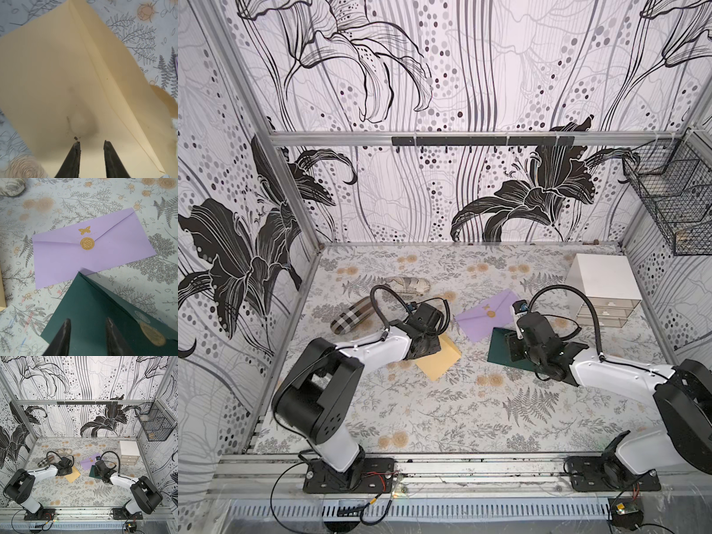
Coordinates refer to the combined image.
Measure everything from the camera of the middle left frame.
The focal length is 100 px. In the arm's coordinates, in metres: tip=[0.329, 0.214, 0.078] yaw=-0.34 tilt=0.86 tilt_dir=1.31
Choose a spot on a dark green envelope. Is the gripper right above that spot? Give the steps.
Dark green envelope: pixel (93, 309)
Going straight down, the gripper lands at: (91, 319)
Offset right in the picture: about 0.003 m
Offset up in the picture: about 0.014 m
Picture right, in the arm's axes = (cos(yaw), sin(yaw)) = (cos(-0.34), sin(-0.34)) = (0.943, -0.333)
Picture up, in the arm's axes = (-sin(yaw), cos(yaw)) = (0.333, 0.943)
Move = offset right * picture right + offset up * picture up = 0.003 * (0.943, -0.333) + 0.014 * (0.333, 0.943) = (0.007, 0.012) m
Target = tip + move = (0.329, 0.214) + (0.007, 0.012) = (0.336, 0.226) m
Distance to move = sqrt(0.007^2 + 0.012^2) = 0.014 m
Lined up (within 0.02 m)? 0.014 < 0.02, so yes
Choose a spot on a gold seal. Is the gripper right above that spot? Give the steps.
Gold seal: pixel (152, 335)
Going straight down, the gripper lands at: (91, 319)
Offset right in the picture: about 0.062 m
Offset up in the picture: about -0.010 m
Picture right, in the arm's axes = (cos(yaw), sin(yaw)) = (cos(-0.34), sin(-0.34)) = (0.943, -0.333)
Picture up, in the arm's axes = (-sin(yaw), cos(yaw)) = (0.333, 0.943)
Move = offset right * picture right + offset up * picture up = 0.062 * (0.943, -0.333) + (-0.010) * (0.333, 0.943) = (0.055, -0.030) m
Target = tip + move = (0.329, 0.214) + (0.055, -0.030) = (0.384, 0.184) m
Distance to move = sqrt(0.055^2 + (-0.030)^2) = 0.063 m
Lined up (within 0.02 m)? 0.063 >= 0.02, so no
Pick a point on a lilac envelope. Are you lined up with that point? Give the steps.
Lilac envelope: pixel (85, 257)
Going straight down, the gripper lands at: (91, 319)
Offset right in the picture: about -0.011 m
Offset up in the picture: about 0.096 m
Picture right, in the arm's axes = (cos(yaw), sin(yaw)) = (cos(-0.34), sin(-0.34)) = (0.943, -0.333)
Picture up, in the arm's axes = (-sin(yaw), cos(yaw)) = (0.333, 0.943)
Move = offset right * picture right + offset up * picture up = -0.011 * (0.943, -0.333) + 0.096 * (0.333, 0.943) = (0.022, 0.094) m
Target = tip + move = (0.329, 0.214) + (0.022, 0.094) = (0.351, 0.308) m
Distance to move = sqrt(0.022^2 + 0.094^2) = 0.097 m
Lined up (within 0.02 m)? 0.097 >= 0.02, so no
